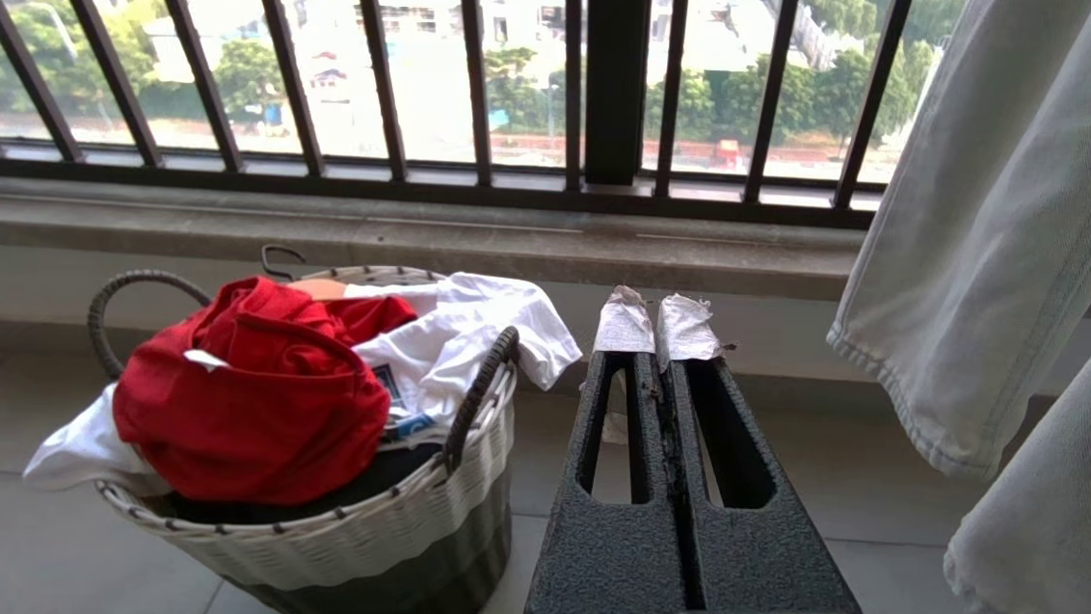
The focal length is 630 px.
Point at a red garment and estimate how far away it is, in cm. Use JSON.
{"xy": [255, 430], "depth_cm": 50.3}
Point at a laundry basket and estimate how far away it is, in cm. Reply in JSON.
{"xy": [380, 570], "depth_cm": 57.9}
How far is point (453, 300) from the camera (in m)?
0.68
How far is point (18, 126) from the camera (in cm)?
100.1
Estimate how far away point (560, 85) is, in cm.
89.8
